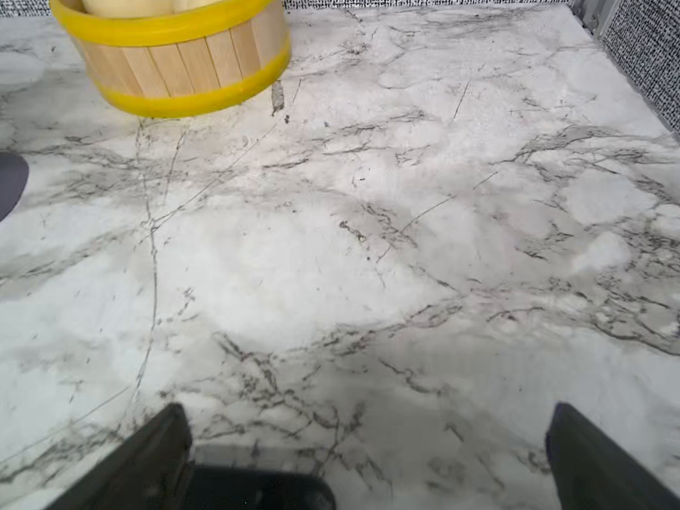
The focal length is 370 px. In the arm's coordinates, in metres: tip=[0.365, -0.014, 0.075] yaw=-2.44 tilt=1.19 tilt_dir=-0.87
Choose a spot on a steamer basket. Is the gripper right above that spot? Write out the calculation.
Steamer basket: at (185, 63)
Where the gripper would land: (373, 473)
Offset right in the image ≈ -0.132 m
Offset up in the image ≈ 0.217 m
Image right, in the arm's axes = (cos(yaw), sin(yaw)) = (cos(-2.44), sin(-2.44)) = (-0.764, -0.645)
Image up, in the arm's axes = (-sin(yaw), cos(yaw)) = (0.645, -0.764)
Move = offset right * image right + offset up * image up = -0.132 * (-0.764, -0.645) + 0.217 * (0.645, -0.764) = (0.241, -0.081) m
New position = tip + move = (0.365, -0.014) + (0.241, -0.081) = (0.606, -0.095) m
Distance to move = sqrt(0.241^2 + (-0.081)^2) = 0.254 m
Lined up (within 0.02 m)? 0.254 >= 0.02, so no
